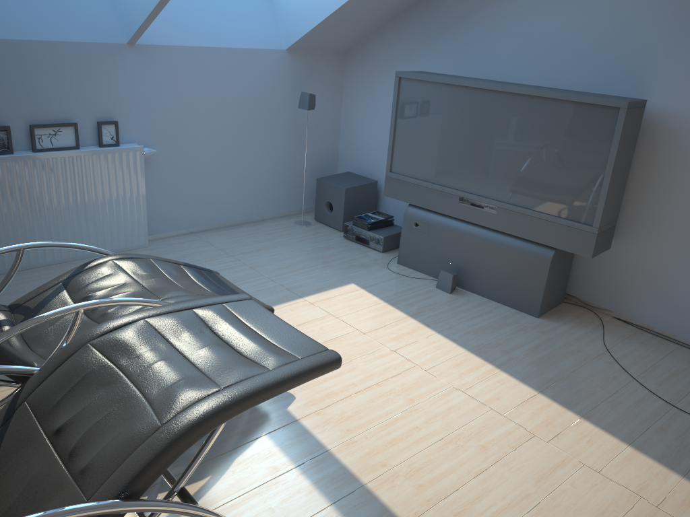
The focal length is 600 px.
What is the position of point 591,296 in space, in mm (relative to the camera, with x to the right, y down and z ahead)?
(1728, 266, 4180)

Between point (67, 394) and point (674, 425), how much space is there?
2759 mm

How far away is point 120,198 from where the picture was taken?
4.43 m

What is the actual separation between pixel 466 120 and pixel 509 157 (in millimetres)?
410

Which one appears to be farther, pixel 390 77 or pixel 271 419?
pixel 390 77

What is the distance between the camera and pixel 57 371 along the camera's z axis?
1960 mm

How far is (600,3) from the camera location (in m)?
3.76

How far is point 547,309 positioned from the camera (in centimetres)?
408

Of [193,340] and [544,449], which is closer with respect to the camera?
[193,340]

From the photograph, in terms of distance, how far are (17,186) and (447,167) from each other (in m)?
2.92

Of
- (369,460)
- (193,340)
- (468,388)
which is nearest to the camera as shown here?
(193,340)

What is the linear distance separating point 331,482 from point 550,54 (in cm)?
318

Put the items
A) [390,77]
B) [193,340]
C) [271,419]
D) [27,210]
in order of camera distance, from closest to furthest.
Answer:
[193,340] → [271,419] → [27,210] → [390,77]

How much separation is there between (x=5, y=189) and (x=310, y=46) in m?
2.69

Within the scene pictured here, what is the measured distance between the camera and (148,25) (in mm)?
4035

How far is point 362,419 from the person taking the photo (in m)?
2.83

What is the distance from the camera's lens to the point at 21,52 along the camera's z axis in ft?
12.5

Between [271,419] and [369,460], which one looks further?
[271,419]

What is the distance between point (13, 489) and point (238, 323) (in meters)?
0.85

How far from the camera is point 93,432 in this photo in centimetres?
174

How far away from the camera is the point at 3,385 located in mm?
2244

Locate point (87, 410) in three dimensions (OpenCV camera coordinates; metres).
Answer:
(-0.78, 0.46, 1.82)

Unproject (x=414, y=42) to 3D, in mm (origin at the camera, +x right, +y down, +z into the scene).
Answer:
(574, -1784, 4921)
